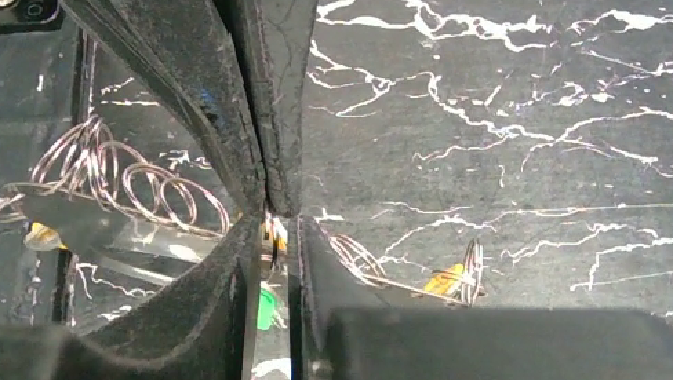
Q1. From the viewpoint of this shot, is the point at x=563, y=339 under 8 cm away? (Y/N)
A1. Y.

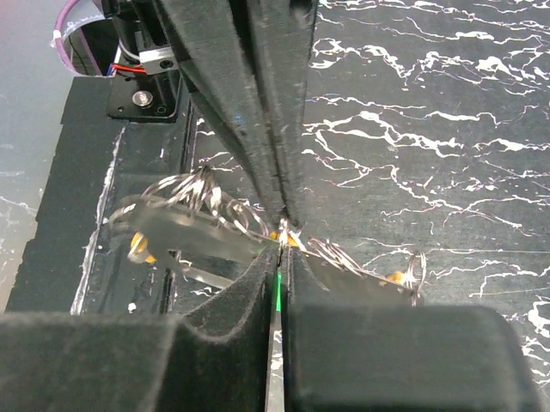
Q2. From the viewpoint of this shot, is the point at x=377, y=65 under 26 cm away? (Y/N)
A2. N.

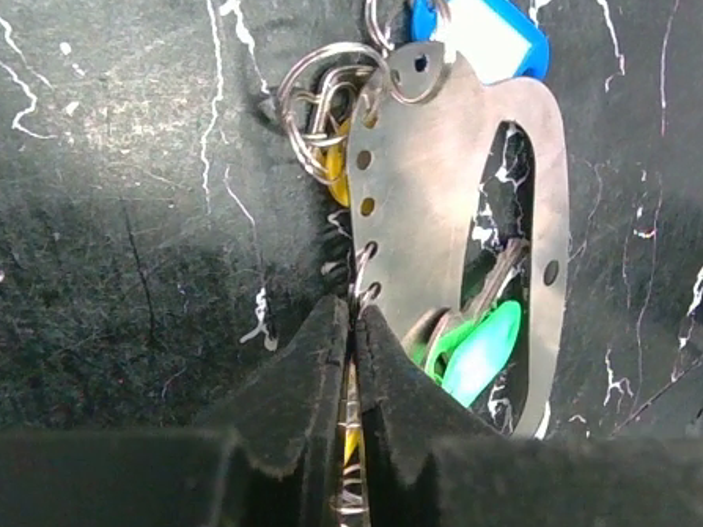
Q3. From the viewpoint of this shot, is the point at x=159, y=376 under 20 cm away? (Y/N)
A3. Y.

